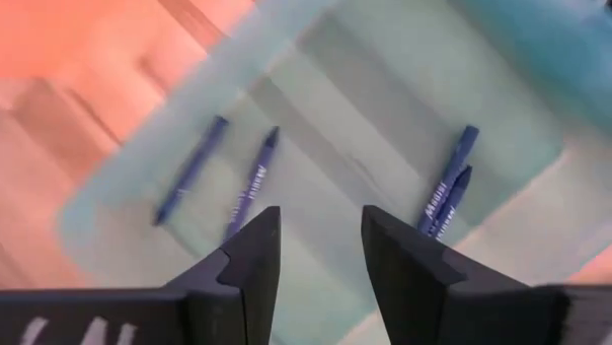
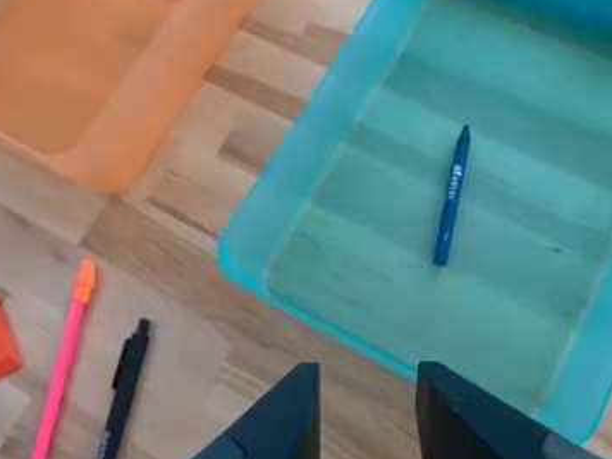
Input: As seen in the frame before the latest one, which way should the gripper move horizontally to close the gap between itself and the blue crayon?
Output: Left.
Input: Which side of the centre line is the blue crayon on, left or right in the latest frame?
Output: Right.
